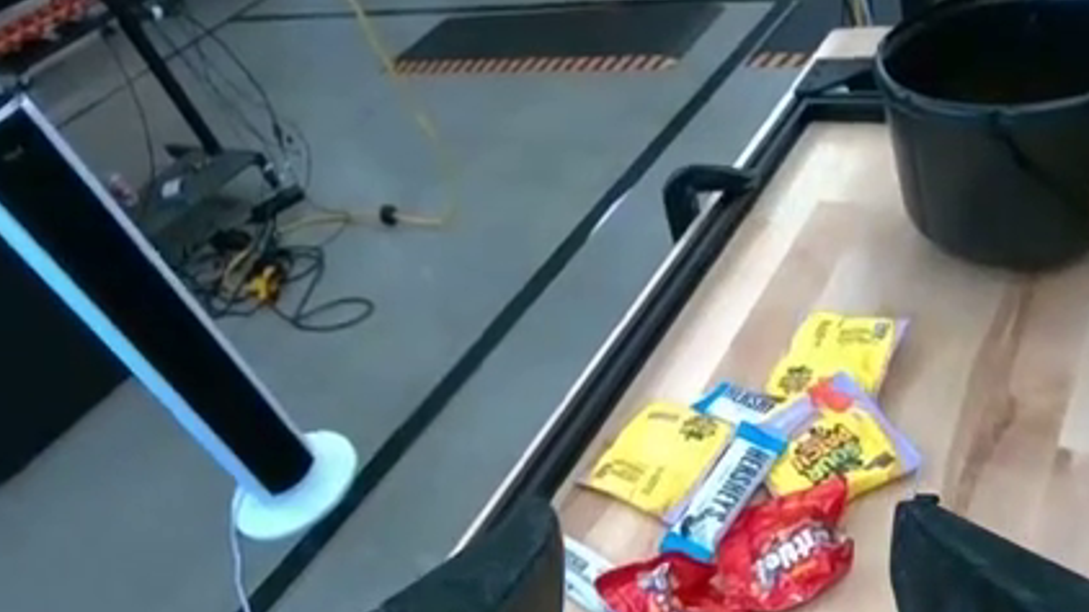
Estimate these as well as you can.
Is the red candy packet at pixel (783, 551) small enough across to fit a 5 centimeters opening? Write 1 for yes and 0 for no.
0

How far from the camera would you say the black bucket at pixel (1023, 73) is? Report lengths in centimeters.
I'd say 58.3 centimeters.

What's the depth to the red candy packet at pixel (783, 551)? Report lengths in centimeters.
It's roughly 44.2 centimeters from the lens.

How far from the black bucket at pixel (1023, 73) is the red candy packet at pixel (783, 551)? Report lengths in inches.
Straight line: 15.3 inches.

